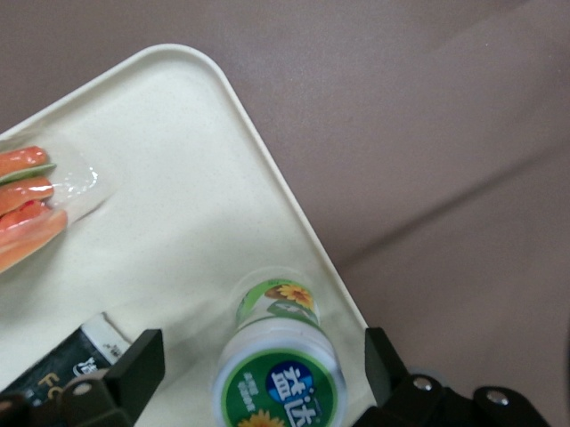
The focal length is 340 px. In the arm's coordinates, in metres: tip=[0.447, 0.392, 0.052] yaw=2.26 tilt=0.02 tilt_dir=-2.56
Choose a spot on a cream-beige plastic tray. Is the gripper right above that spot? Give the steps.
Cream-beige plastic tray: at (202, 213)
Spot straight below the gripper: (267, 331)
Offset right in the image ≈ -0.041 m
Offset up in the image ≈ 0.049 m
Image right, in the arm's axes = (cos(yaw), sin(yaw)) = (cos(2.26), sin(2.26)) = (-0.636, 0.772)
Image up, in the arm's axes = (-sin(yaw), cos(yaw)) = (-0.772, -0.636)
Move = offset right · image right + offset up · image up = -0.041 · (-0.636, 0.772) + 0.049 · (-0.772, -0.636) = (-0.012, -0.063) m
Goal = tip + move = (0.447, 0.392) + (-0.012, -0.063) = (0.435, 0.329) m
Length of the move = √((-0.012)² + (-0.063)²) = 0.064 m
Lined up (within 0.02 m)? 0.064 ≥ 0.02, so no
